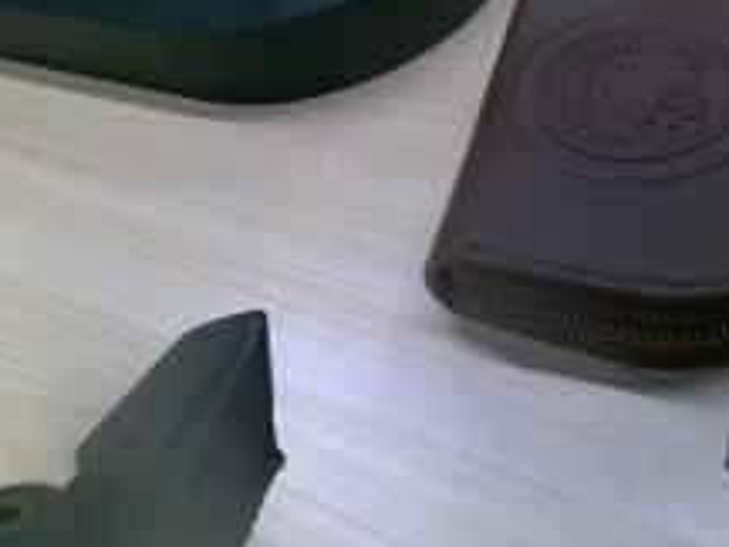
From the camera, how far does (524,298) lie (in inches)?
6.06

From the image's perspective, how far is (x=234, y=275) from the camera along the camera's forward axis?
20.6 centimetres

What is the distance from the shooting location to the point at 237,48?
22.9 centimetres

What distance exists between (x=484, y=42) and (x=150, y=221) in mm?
118

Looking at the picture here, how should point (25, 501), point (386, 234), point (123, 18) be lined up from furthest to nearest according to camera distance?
1. point (123, 18)
2. point (386, 234)
3. point (25, 501)

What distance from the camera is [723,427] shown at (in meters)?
0.143

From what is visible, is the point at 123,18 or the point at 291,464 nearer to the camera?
the point at 291,464

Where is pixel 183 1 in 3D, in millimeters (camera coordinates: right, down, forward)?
(-68, -104, 296)

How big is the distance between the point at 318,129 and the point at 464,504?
0.421ft

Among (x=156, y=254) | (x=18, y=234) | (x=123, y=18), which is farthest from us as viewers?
(x=123, y=18)

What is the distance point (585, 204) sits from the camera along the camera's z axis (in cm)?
15.2

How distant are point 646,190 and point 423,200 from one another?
6.8 cm

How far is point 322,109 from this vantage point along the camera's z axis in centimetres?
23.7

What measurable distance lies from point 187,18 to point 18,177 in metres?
0.085

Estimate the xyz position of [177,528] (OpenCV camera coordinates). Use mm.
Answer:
(-17, 24, 69)

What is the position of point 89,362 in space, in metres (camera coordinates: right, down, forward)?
(-0.073, 0.024, 0.203)

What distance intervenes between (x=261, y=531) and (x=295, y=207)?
9.3 cm

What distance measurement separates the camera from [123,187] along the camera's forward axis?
24.2 cm

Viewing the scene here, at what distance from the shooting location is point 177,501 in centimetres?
6.8

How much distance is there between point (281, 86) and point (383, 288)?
0.086m

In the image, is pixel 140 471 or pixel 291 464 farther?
pixel 291 464

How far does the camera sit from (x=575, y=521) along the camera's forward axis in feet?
0.463
